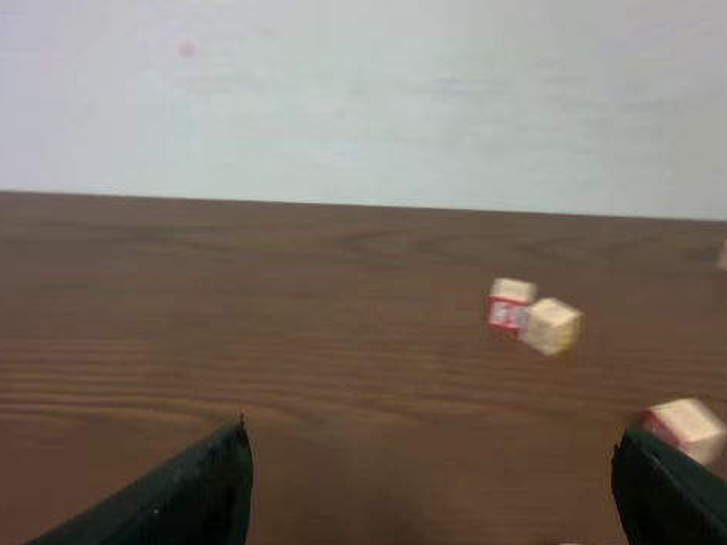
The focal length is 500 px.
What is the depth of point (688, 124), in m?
0.590
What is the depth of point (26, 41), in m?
0.510
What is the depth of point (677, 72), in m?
0.559
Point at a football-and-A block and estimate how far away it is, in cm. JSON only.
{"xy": [513, 292], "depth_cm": 40.7}
